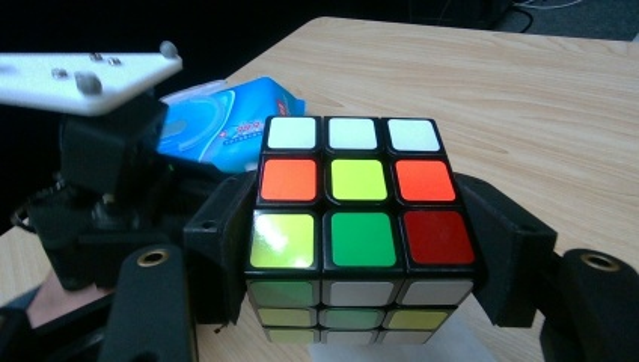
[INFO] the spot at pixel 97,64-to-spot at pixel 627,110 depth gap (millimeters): 139
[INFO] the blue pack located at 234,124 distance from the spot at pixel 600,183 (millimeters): 280
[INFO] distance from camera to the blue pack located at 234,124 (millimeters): 283
